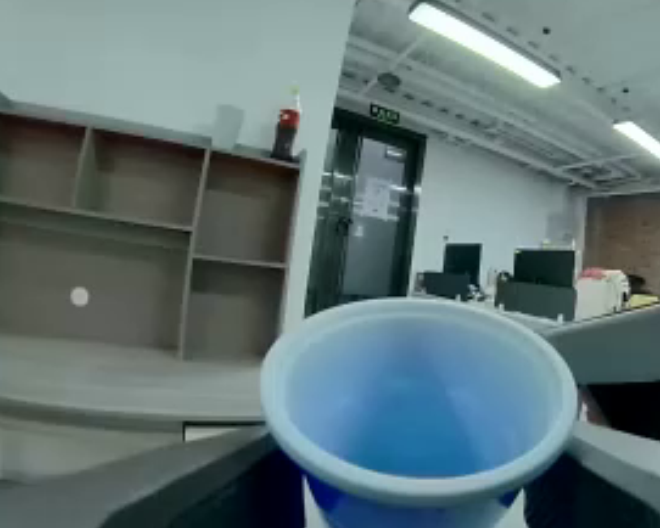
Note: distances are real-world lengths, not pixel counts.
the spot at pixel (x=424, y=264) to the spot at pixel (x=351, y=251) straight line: 2.9 ft
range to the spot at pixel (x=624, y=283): 7.7 ft
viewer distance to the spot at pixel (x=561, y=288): 7.5 ft
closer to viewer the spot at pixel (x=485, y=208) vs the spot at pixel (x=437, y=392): the spot at pixel (x=437, y=392)
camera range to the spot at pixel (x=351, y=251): 13.1 ft
